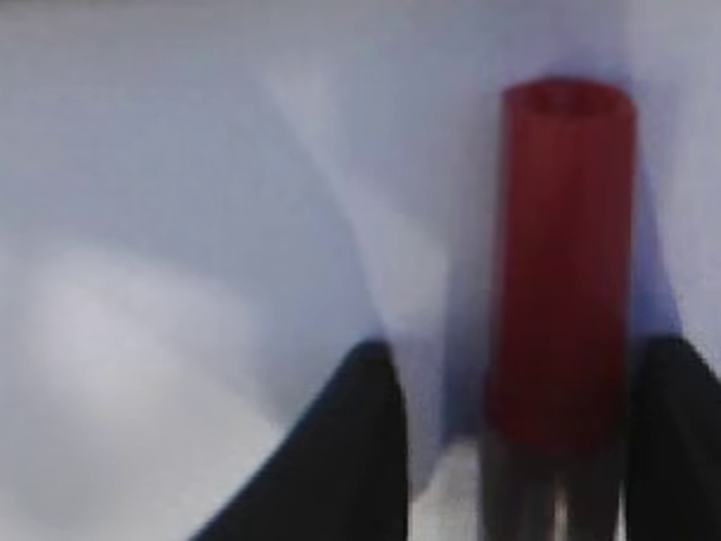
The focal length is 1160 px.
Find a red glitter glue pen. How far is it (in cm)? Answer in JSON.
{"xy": [558, 295], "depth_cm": 10.4}
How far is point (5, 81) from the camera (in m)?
0.11
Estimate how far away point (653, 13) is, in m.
0.10
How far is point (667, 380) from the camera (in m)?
0.11
